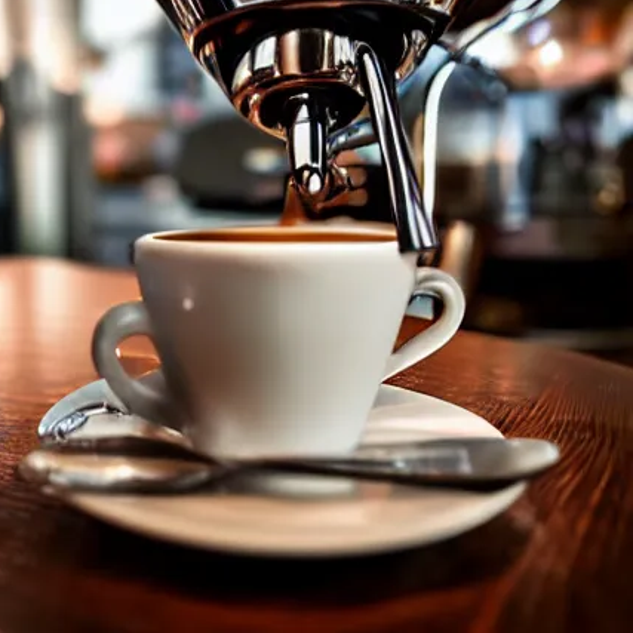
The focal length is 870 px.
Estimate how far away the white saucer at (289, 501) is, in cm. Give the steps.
Opposite edges: (64, 495), (521, 495)
Actual size across the view: about 11.9 cm
Size in the image = 521 - 64 = 457 px
Depth = focal length * actual size / size in the image = 870 * 11.9 / 457 = 22.7 cm
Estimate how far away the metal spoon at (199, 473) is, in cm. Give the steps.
Opposite edges: (21, 473), (558, 460)
Actual size across the view: about 15.2 cm
Size in the image = sqrt((558 - 21)^2 + (473 - 460)^2) = 537 px
Depth = focal length * actual size / size in the image = 870 * 15.2 / 537 = 24.6 cm
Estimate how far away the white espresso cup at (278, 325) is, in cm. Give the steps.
Opposite edges: (93, 330), (456, 330)
Actual size across the view: about 11.4 cm
Size in the image = 456 - 93 = 363 px
Depth = focal length * actual size / size in the image = 870 * 11.4 / 363 = 27.3 cm
